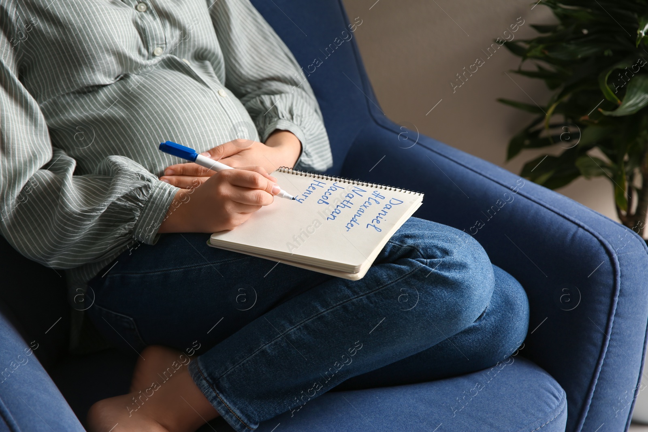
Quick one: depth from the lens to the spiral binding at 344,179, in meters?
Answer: I'd say 0.786 m.
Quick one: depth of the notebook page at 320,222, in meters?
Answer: I'd say 0.719 m.
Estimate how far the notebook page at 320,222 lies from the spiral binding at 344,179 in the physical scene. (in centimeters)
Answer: I'd say 9.0 cm.
